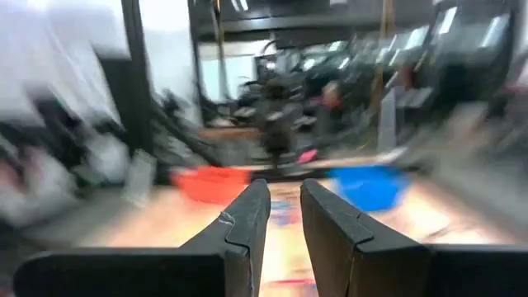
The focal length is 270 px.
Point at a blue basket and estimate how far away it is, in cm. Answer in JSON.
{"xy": [358, 186], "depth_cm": 54.7}
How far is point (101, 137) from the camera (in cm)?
93.5
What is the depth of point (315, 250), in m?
0.086
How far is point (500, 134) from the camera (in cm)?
299.8
